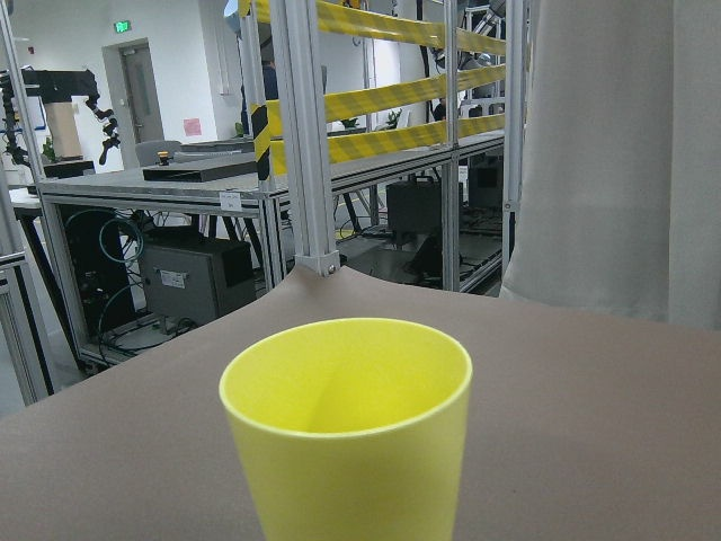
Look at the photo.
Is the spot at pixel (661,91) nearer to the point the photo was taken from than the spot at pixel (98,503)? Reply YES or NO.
NO

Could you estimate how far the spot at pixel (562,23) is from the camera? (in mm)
882 mm

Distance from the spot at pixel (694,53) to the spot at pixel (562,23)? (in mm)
223 mm

